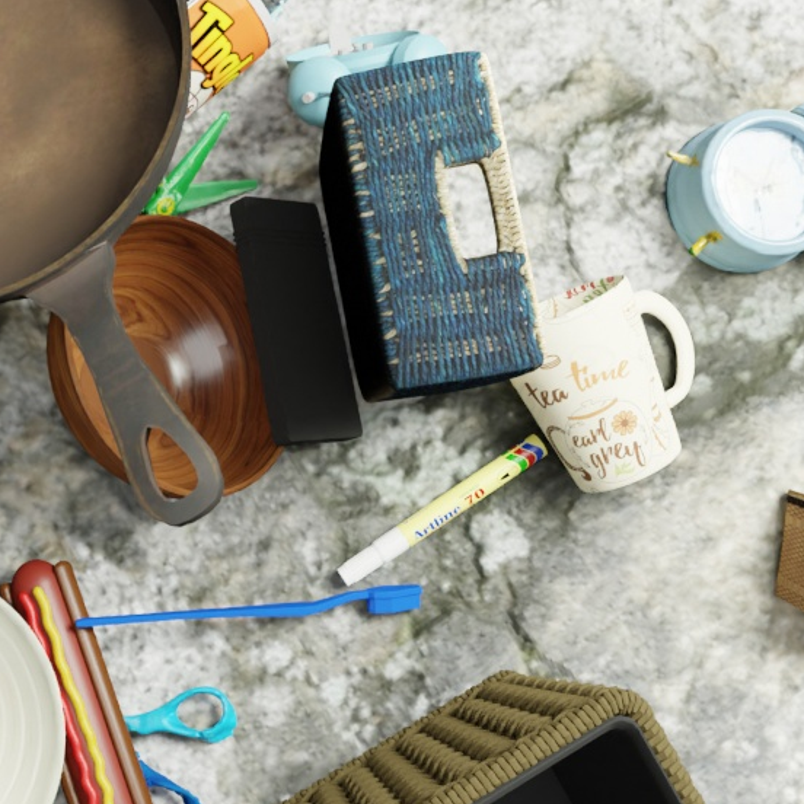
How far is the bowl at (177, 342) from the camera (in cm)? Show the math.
Edge pixels: (166, 217), (168, 497)
Actual size across the view ≈ 14.5 cm
Size in pixels = √((168 − 166)² + (497 − 217)²) = 280 px
Focal length ≈ 1340 px
Distance = focal length × actual size ÷ size in pixels = 1340 × 14.5 ÷ 280 = 69.4 cm
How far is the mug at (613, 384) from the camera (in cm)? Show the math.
Edge pixels: (607, 277), (607, 492)
Actual size across the view ≈ 11.7 cm
Size in pixels = 492 − 277 = 215 px
Distance = focal length × actual size ÷ size in pixels = 1340 × 11.7 ÷ 215 = 72.9 cm
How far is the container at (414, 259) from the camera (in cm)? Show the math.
Edge pixels: (392, 65), (456, 390)
Actual size across the view ≈ 16.3 cm
Size in pixels = √((456 − 392)² + (390 − 65)²) = 331 px
Distance = focal length × actual size ÷ size in pixels = 1340 × 16.3 ÷ 331 = 66.0 cm
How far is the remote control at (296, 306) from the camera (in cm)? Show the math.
Edge pixels: (271, 197), (316, 443)
Actual size across the view ≈ 13.4 cm
Size in pixels = √((316 − 271)² + (443 − 197)²) = 250 px
Distance = focal length × actual size ÷ size in pixels = 1340 × 13.4 ÷ 250 = 71.8 cm
